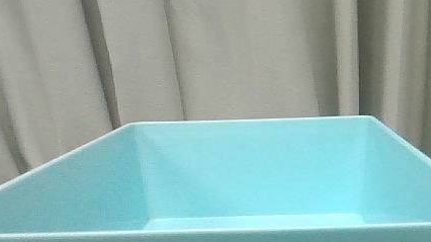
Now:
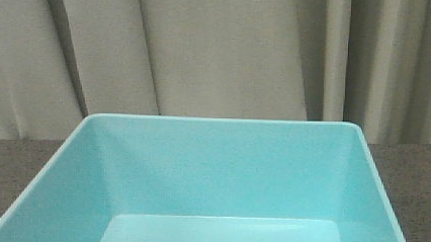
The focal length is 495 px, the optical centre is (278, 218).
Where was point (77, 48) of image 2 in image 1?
[119, 94]
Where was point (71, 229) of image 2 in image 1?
[112, 209]
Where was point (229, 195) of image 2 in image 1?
[256, 195]
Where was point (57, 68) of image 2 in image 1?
[100, 115]
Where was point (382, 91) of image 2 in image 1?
[395, 121]
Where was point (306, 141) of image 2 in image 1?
[325, 135]
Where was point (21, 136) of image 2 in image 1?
hidden
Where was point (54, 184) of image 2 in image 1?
[99, 161]
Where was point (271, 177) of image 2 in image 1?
[295, 174]
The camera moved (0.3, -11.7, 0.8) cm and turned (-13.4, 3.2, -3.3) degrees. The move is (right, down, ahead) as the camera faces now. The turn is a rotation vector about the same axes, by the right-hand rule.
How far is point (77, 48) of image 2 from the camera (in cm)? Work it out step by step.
In image 1: (119, 94)
Lens distortion: small
Corrected for the turn = (119, 94) rotated by (13.4, -3.2, 3.3) degrees = (83, -55)
Disparity in y = -55 - 48 = -103 px
Pixels from centre = -55 - 218 = -273 px
Depth = (focal length × move down - pixels from centre × move ahead) / disparity = (495 × (-11.7) - (-273) × 0.8) / (-103) = (-5791.5 - (-218.4)) / (-103) = -5573.1 / (-103) = 54.1 cm
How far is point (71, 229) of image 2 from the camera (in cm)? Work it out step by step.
In image 1: (112, 209)
Lens distortion: small
Corrected for the turn = (112, 209) rotated by (13.4, -3.2, 3.3) degrees = (78, 78)
Disparity in y = 78 - 229 = -151 px
Pixels from centre = 78 - 218 = -140 px
Depth = (focal length × move down - pixels from centre × move ahead) / disparity = (495 × (-11.7) - (-140) × 0.8) / (-151) = (-5791.5 - (-112)) / (-151) = -5679.5 / (-151) = 37.6 cm
